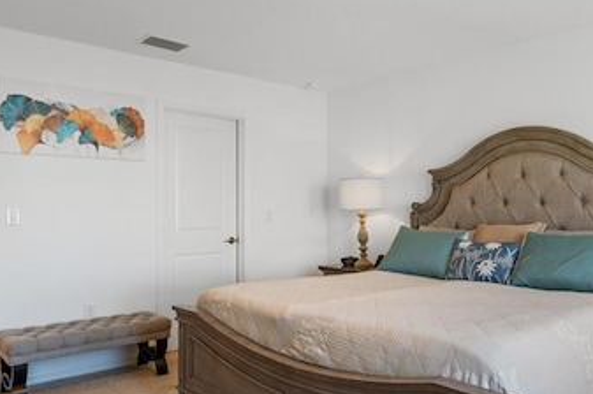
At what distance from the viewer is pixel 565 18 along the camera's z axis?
3333mm

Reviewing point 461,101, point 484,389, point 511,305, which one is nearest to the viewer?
point 484,389

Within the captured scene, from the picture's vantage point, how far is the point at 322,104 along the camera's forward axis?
547 centimetres

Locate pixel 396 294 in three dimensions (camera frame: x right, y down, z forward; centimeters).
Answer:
(51, 49, 264)

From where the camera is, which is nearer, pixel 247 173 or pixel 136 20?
pixel 136 20

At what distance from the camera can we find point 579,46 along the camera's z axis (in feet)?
11.4

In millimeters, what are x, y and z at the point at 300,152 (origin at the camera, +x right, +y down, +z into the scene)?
(48, -437, 5294)

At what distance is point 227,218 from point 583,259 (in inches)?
118

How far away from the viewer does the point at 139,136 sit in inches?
169

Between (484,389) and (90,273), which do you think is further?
(90,273)

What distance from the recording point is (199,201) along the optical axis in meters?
4.71

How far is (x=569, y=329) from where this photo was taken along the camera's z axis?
6.40ft

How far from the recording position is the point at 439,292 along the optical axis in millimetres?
2700

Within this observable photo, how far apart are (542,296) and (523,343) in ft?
3.19

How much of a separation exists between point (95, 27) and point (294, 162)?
219cm

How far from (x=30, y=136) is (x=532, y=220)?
137 inches

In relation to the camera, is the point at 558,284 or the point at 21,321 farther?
the point at 21,321

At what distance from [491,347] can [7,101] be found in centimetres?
349

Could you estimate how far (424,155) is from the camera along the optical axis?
176 inches

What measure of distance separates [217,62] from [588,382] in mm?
3552

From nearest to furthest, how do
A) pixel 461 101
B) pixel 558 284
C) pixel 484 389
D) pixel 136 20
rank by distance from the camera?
pixel 484 389, pixel 558 284, pixel 136 20, pixel 461 101

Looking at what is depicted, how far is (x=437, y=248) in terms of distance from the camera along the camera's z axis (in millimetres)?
3547

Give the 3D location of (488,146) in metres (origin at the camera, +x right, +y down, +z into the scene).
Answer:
(1.42, -0.37, 3.89)
